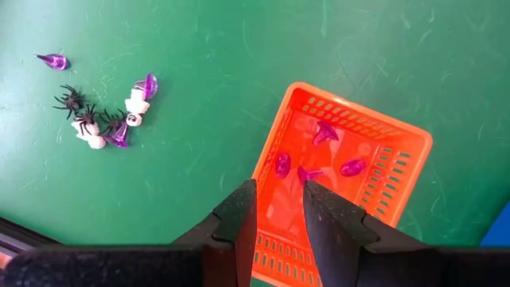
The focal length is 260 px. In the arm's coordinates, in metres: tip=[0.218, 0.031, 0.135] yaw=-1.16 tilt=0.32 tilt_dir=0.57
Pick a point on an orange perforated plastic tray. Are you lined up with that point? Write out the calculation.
Orange perforated plastic tray: pixel (398, 155)
Going straight down, the gripper lands at: (276, 161)
Offset right in the image ~ 0.100 m
Offset up in the image ~ 0.008 m
Image right, in the arm's axes = (cos(yaw), sin(yaw)) = (cos(-1.16), sin(-1.16)) = (0.399, -0.917)
Image up, in the arm's axes = (-sin(yaw), cos(yaw)) = (0.917, 0.399)
Move = offset right * image right + offset up * image up = 0.100 * (0.399, -0.917) + 0.008 * (0.917, 0.399) = (0.047, -0.089) m
Target = tip + move = (0.218, 0.031) + (0.047, -0.089) = (0.265, -0.058) m
Length of the move = sqrt(0.047**2 + (-0.089)**2) = 0.101 m
Lined up (within 0.02 m)? 0.101 >= 0.02, so no
